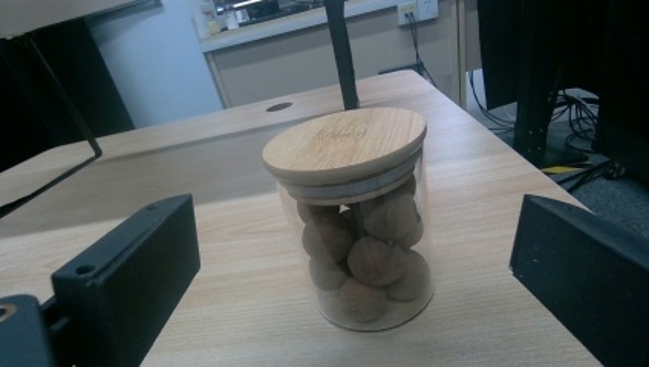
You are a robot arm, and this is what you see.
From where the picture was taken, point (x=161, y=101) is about 171.0 centimetres away.
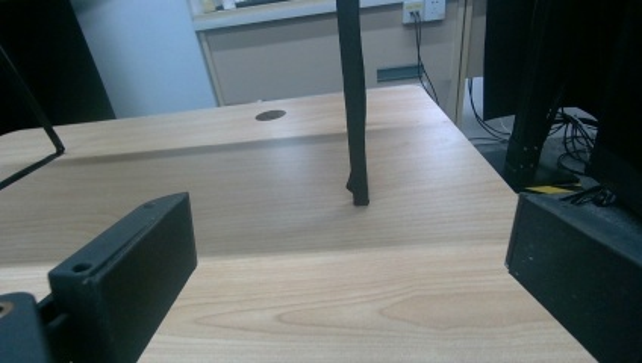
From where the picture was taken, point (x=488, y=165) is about 31.3 centimetres away.
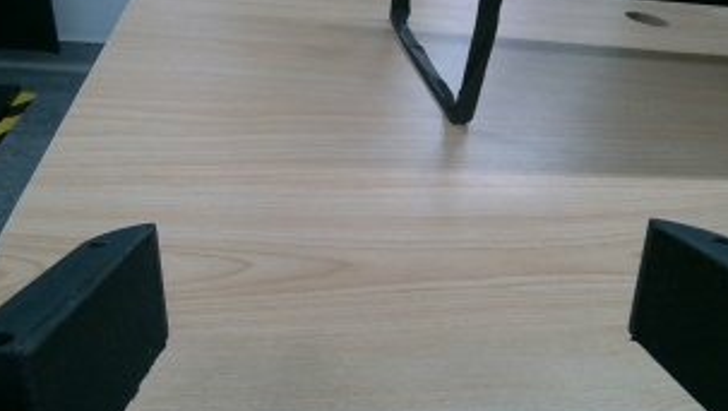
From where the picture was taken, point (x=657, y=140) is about 34.7 centimetres away.
